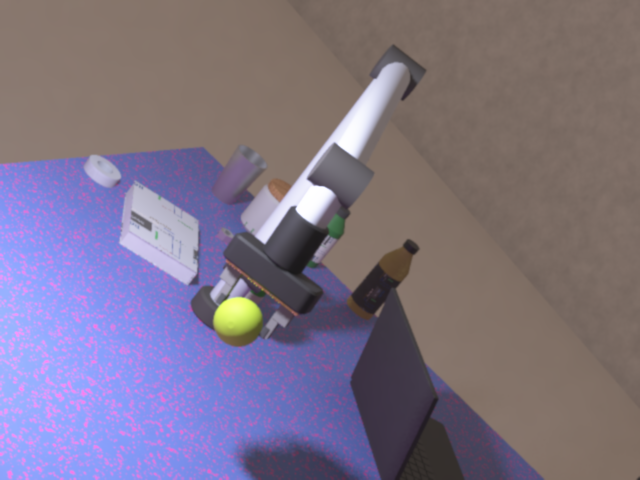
Query: i need the depth for the roll of tape
Use m. Leave out the unit.
Result: 2.84
Query: width of the bottle located at (382, 280) in m? Leave out the unit.
Result: 0.05
Query: Determine whether the laptop or the bottle located at (382, 280) is closer to the camera.
Result: laptop
